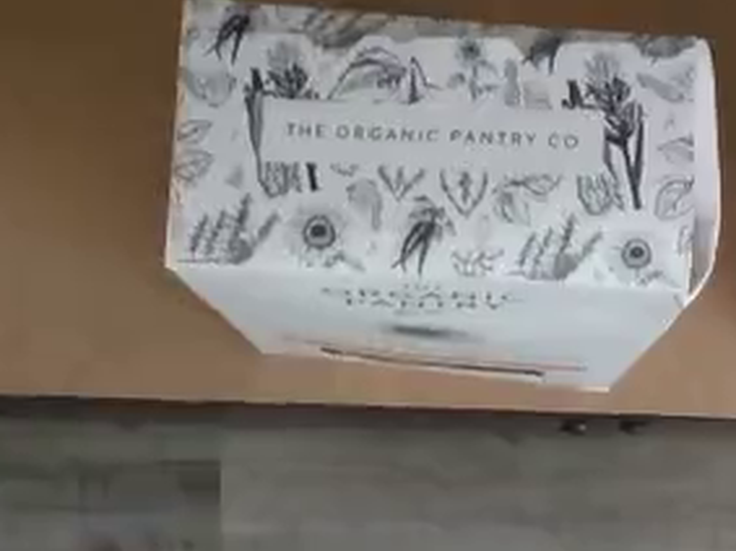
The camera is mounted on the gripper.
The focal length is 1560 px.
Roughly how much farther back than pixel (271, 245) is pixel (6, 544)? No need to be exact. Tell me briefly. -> Close to 10 inches.
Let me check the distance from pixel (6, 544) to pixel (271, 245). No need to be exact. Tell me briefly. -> Roughly 12 inches.
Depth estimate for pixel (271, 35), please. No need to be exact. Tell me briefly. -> About 14 inches from the camera.
